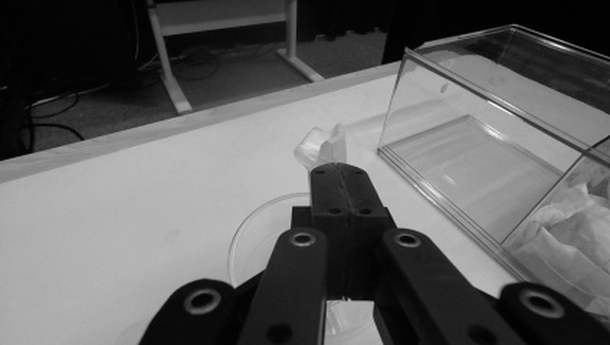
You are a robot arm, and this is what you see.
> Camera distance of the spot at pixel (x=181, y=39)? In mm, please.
roughly 1889 mm
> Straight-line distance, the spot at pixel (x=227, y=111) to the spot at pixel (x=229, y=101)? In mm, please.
roughly 1236 mm
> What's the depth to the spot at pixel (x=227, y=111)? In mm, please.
roughly 404 mm
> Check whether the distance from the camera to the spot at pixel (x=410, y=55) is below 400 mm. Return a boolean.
true
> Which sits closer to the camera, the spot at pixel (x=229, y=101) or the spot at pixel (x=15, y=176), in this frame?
the spot at pixel (x=15, y=176)
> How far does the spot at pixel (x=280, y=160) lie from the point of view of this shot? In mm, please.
roughly 315 mm
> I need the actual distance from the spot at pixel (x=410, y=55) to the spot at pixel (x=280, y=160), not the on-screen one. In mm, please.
roughly 151 mm
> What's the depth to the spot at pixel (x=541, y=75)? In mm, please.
roughly 306 mm
